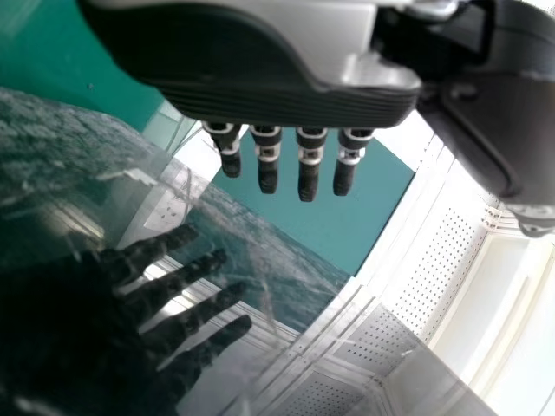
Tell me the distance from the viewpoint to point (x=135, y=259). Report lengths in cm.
Maybe 9.4 cm.
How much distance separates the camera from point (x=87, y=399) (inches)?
The depth is 1.6 in.
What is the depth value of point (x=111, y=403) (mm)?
Estimated at 43 mm.
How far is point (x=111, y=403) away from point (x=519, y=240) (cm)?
I get 105.1 cm.
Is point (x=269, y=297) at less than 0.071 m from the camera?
Nope.
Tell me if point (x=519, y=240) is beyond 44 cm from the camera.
Yep.
